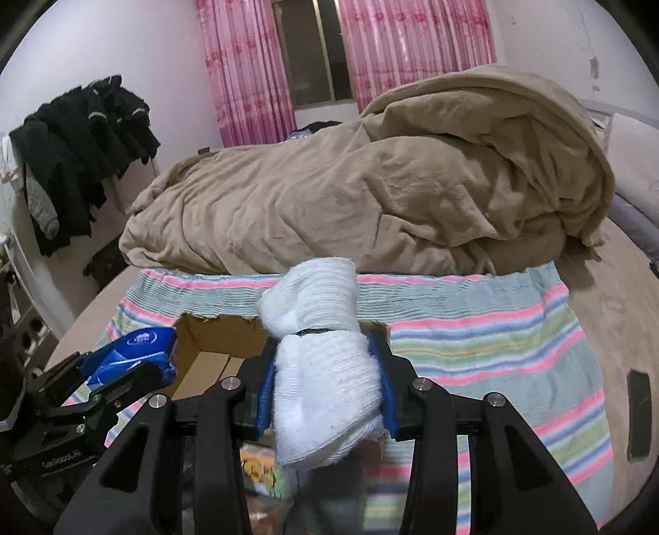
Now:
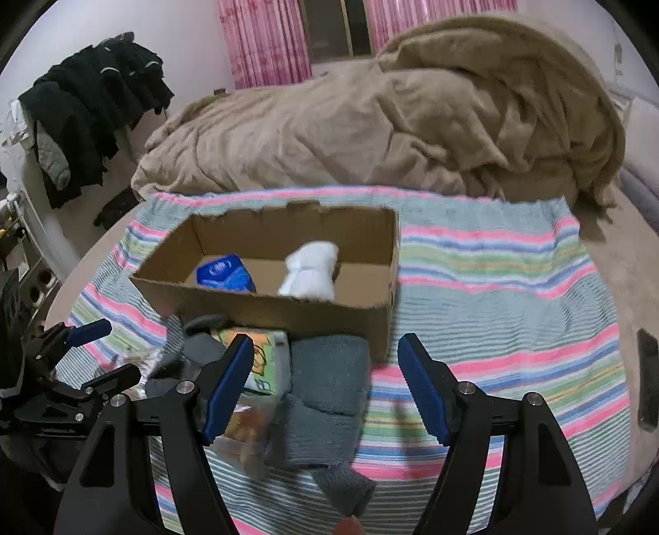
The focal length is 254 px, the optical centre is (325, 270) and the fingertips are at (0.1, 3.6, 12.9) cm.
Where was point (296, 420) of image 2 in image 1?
[307, 521]
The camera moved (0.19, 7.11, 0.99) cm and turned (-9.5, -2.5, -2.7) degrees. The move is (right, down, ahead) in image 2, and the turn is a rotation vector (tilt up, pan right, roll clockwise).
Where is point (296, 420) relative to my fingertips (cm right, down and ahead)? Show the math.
Match in image 1: (307, 521)
Lens distortion: too large to triangulate
Depth ≈ 13.6 cm
Right of the camera ≈ -1.8 cm
Down from the camera ≈ 9.3 cm
Offset = (right, down, depth) - fingertips = (-1.8, 9.3, 13.6) - (0.1, 3.6, 12.9) = (-1.9, 5.7, 0.7) cm
If I closed now, would that point be between the fingertips? no
